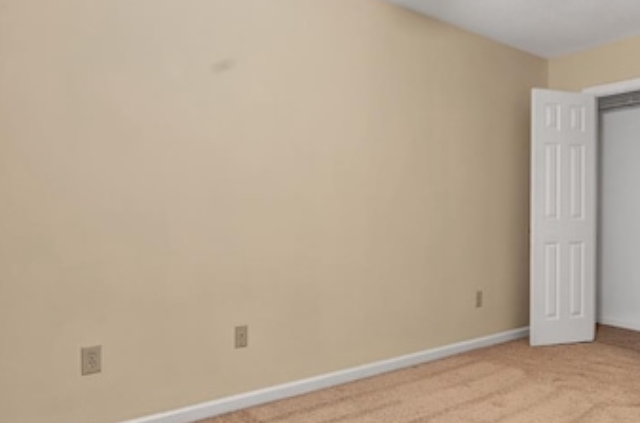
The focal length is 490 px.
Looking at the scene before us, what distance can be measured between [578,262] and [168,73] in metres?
3.48

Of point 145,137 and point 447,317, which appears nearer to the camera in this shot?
point 145,137

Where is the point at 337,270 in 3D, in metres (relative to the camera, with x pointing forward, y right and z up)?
(3.02, 0.11, -0.36)

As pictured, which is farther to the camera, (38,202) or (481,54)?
(481,54)

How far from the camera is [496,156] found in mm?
3959

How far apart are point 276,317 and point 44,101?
1.55 m

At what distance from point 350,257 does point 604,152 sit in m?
3.00

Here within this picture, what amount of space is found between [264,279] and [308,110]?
1.01 meters

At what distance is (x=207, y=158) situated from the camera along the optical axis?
2513 millimetres

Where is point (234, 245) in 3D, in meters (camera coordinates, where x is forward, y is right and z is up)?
(2.61, -0.45, -0.18)

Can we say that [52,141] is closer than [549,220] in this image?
Yes

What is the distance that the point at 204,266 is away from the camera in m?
2.51

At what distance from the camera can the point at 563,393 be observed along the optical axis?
2.83 metres

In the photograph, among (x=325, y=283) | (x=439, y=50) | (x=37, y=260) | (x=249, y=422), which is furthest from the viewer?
(x=439, y=50)

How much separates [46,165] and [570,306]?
383 cm

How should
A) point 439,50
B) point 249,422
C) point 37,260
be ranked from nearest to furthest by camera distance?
point 37,260 < point 249,422 < point 439,50

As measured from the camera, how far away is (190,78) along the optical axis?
2.46m

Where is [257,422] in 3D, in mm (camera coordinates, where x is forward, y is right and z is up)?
(2463, -309, -1048)

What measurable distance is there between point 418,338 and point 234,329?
1440 mm

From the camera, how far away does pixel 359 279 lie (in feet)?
10.3

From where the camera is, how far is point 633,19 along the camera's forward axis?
3.50m

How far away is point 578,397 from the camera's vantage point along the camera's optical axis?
2766 mm

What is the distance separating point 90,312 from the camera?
86.1 inches
